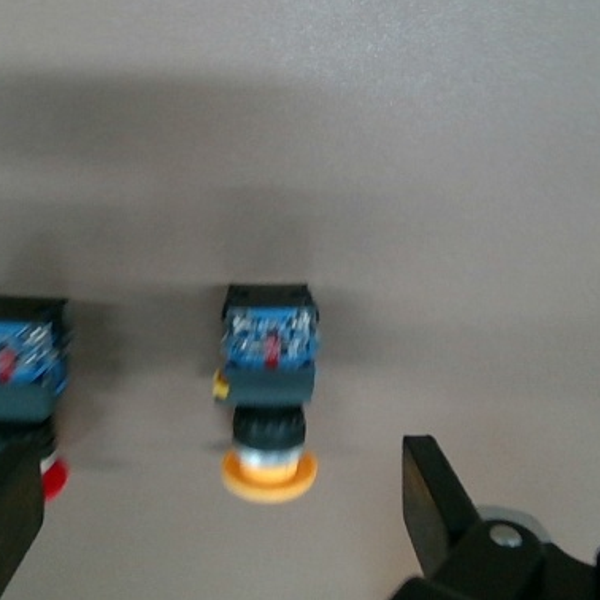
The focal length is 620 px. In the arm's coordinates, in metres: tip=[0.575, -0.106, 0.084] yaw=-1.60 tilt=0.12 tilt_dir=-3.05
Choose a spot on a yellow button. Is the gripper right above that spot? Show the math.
Yellow button: at (272, 389)
Going straight down, the gripper lands at: (229, 341)
Error right in the image ≈ 0.017 m
Error up in the image ≈ -0.019 m
Image right, in the arm's axes = (cos(yaw), sin(yaw)) = (cos(-1.60), sin(-1.60)) = (-0.029, -1.000)
Image up, in the arm's axes = (-sin(yaw), cos(yaw)) = (1.000, -0.029)
Move = error right × image right + error up × image up = 0.017 × (-0.029, -1.000) + (-0.019) × (1.000, -0.029) = (-0.019, -0.016) m
New position = tip + move = (0.575, -0.106) + (-0.019, -0.016) = (0.556, -0.122) m
Distance to move = √((-0.019)² + (-0.016)²) = 0.025 m
Lined up (within 0.02 m)? 0.025 ≥ 0.02, so no
